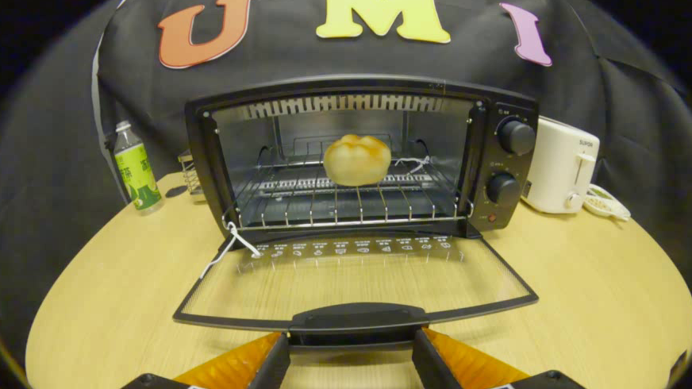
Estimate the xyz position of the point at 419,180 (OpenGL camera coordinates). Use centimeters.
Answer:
(9.5, 2.3, -33.1)

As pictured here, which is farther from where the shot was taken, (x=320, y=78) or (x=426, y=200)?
(x=426, y=200)

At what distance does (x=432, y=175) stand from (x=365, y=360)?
0.26 m

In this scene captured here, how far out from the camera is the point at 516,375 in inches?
2.45

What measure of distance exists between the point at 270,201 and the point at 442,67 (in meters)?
0.58

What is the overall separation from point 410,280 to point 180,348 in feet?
0.76

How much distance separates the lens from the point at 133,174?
356 mm

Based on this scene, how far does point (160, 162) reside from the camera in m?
0.62

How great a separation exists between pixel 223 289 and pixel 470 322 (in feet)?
0.79

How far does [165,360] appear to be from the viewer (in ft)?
0.45

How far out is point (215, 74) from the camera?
0.54m

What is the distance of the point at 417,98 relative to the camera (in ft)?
0.68

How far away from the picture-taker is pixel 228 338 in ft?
0.56

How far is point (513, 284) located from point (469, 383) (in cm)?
19.3

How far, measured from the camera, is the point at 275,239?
0.25 metres

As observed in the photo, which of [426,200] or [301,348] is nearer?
[301,348]

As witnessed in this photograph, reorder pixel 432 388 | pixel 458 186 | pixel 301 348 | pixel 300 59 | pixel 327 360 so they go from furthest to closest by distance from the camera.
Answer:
1. pixel 300 59
2. pixel 458 186
3. pixel 327 360
4. pixel 301 348
5. pixel 432 388

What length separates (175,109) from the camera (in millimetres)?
562

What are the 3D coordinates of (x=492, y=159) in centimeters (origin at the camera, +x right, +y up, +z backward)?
(14.2, 4.6, -22.6)

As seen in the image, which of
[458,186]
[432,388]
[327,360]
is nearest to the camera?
[432,388]

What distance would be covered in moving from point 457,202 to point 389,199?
0.263ft

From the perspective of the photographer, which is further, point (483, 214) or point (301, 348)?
point (483, 214)

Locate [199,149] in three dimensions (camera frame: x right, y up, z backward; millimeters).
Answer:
(-135, 54, -213)
